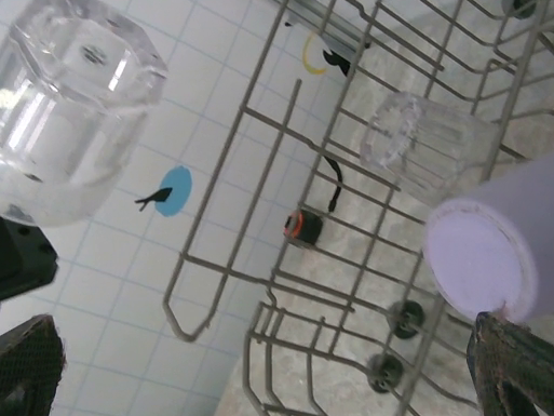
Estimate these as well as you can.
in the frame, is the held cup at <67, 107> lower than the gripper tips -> no
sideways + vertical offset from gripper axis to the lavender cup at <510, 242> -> 10.2 cm right, then 2.5 cm down
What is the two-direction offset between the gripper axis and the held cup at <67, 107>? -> 7.8 cm left, then 2.7 cm up
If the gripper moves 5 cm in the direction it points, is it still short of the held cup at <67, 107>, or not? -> yes
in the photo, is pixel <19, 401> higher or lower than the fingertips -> lower
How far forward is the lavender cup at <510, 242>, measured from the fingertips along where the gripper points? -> 7.6 cm
